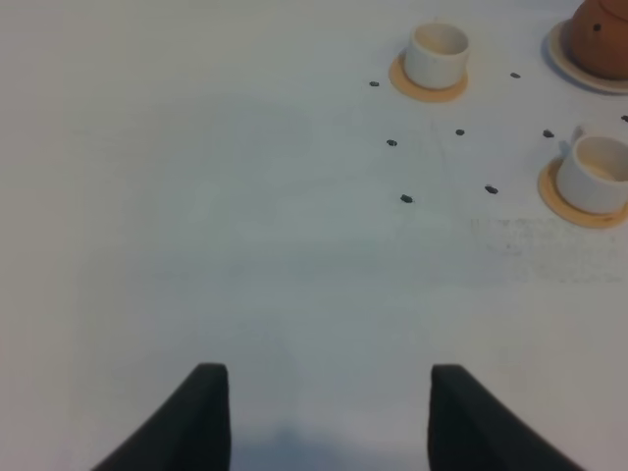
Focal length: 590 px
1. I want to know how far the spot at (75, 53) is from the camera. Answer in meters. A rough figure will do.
0.50 meters
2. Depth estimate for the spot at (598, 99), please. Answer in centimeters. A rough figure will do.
49 centimeters
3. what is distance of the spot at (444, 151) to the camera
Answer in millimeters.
443 millimeters
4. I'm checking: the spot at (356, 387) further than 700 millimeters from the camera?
No
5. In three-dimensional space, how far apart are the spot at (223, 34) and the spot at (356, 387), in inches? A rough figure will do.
14 inches
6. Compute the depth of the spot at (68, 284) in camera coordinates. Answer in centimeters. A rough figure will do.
36 centimeters
